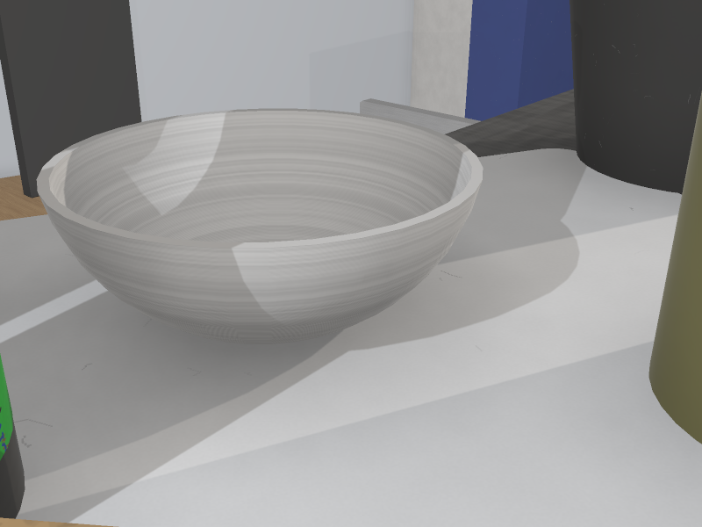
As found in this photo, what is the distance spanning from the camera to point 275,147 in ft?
0.908

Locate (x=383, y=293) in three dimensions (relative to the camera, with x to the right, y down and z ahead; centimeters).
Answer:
(0.8, 0.7, 19.4)

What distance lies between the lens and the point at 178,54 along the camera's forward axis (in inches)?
129.22

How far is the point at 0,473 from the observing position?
14.9cm

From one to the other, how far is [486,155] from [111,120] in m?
2.855

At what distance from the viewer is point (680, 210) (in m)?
0.185

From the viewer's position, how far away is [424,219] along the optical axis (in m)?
0.184

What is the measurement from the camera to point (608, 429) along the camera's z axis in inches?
7.23

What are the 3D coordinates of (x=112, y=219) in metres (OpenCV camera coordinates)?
(-0.072, -0.013, 0.241)

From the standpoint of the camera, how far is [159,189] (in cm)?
26.0

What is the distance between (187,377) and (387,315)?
0.201ft

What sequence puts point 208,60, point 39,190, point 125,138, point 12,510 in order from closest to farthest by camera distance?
point 12,510 → point 39,190 → point 125,138 → point 208,60

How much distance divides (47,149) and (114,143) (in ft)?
9.255

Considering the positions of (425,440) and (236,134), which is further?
(236,134)

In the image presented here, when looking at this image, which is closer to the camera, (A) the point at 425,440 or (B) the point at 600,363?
(A) the point at 425,440

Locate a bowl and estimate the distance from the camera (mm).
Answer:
(261,201), 274 mm

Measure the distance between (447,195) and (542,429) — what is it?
0.080 m

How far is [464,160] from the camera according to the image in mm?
230
